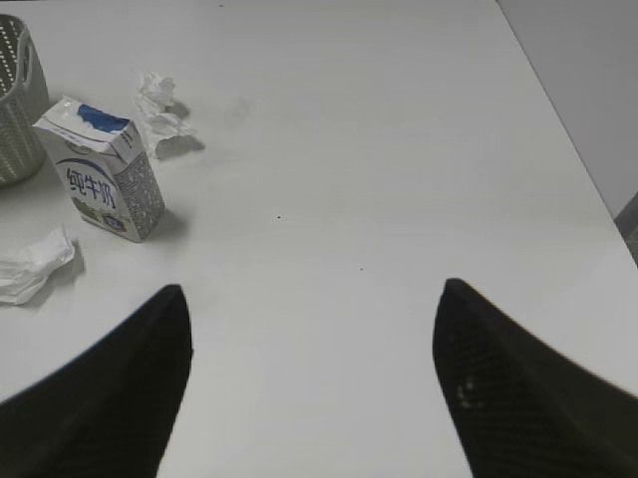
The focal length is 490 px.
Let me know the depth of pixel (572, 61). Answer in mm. 501
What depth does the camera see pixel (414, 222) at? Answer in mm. 435
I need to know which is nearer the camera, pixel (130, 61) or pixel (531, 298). pixel (531, 298)
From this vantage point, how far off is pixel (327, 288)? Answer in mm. 398
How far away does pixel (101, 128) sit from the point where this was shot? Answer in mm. 365
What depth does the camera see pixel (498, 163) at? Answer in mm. 476
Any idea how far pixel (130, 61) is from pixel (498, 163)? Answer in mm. 451
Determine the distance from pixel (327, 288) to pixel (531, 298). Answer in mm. 159
